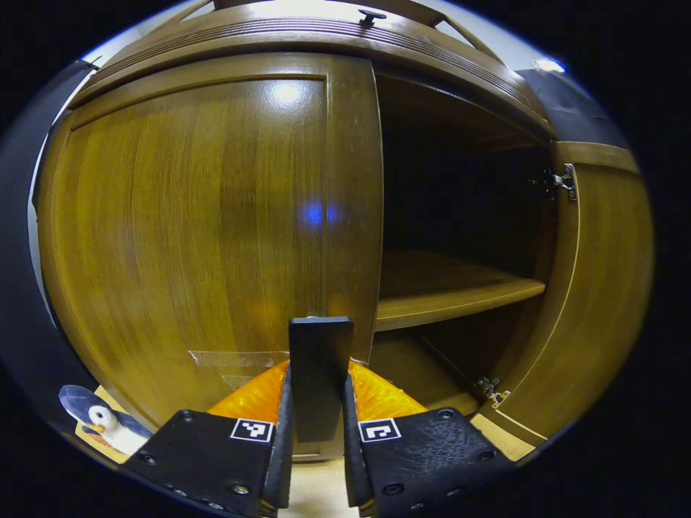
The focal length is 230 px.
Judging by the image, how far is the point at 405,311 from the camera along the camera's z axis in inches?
5.94

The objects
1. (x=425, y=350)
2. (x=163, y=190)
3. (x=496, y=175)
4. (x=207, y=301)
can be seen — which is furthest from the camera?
(x=425, y=350)

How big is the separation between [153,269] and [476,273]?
1.030ft

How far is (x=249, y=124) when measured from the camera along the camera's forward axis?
0.326 ft

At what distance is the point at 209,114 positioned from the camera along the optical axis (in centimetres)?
8.9

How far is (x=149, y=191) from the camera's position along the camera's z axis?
90mm

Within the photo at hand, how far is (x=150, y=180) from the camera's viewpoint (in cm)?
8.8

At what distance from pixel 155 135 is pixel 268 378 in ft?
0.580

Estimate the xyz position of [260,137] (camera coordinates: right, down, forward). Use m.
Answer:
(-0.044, -0.076, 0.104)

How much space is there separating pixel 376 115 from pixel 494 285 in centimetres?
20.9

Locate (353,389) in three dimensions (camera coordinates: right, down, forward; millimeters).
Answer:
(6, 76, 101)

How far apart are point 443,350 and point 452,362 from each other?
0.043 metres

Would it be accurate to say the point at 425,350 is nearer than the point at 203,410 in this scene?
No

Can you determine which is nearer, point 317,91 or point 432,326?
point 317,91

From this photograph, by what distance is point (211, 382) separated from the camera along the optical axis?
0.425 feet

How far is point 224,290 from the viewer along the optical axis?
0.390ft

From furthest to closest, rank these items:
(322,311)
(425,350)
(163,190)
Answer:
(425,350) > (322,311) > (163,190)

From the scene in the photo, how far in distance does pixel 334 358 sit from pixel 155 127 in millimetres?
184

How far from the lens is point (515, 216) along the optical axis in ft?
0.869

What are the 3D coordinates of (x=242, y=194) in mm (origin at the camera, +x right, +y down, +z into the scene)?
(-54, -40, 110)

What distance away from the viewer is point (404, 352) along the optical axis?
0.488 m

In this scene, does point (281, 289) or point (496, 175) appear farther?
point (496, 175)

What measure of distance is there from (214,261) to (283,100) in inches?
4.52
